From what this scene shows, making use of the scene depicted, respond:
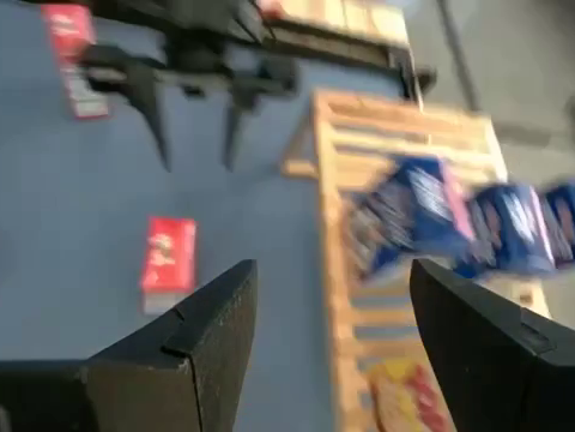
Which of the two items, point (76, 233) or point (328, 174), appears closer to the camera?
point (328, 174)

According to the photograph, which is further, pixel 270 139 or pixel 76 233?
pixel 270 139

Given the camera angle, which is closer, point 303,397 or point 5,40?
point 303,397

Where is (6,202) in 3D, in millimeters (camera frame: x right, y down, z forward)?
(-324, -16, 462)

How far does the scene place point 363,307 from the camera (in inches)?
13.90

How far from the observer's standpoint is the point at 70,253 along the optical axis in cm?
45.9

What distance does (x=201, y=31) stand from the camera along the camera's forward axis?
313 mm

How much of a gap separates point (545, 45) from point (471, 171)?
9.200 ft

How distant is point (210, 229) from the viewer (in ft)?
1.684

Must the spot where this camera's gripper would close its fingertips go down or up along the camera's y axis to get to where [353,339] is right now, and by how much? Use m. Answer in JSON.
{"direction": "down", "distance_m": 0.089}

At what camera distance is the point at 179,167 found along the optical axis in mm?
534

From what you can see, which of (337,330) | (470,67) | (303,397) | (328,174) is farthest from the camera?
(470,67)

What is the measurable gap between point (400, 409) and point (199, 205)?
35.1 cm

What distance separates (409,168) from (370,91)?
45.4cm

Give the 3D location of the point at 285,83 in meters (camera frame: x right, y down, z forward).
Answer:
(-0.001, -0.120, 0.353)

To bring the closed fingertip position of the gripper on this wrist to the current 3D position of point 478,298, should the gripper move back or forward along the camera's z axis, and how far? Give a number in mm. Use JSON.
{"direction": "back", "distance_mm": 29}

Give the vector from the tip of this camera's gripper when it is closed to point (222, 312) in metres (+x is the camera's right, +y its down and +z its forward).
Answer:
(-0.028, 0.000, -0.035)

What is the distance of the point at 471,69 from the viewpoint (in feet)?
7.217

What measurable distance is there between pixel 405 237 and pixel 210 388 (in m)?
0.221

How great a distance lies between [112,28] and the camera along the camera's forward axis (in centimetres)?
58.8

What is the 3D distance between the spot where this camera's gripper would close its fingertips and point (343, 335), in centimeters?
24.5

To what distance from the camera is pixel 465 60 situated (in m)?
2.221

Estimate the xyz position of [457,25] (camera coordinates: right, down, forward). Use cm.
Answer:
(105.1, -117.6, 232.7)

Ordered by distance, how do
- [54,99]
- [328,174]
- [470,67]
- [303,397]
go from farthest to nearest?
[470,67], [54,99], [303,397], [328,174]

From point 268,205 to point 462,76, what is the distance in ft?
6.774

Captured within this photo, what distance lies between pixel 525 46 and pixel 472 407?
3.047m

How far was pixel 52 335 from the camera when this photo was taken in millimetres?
425
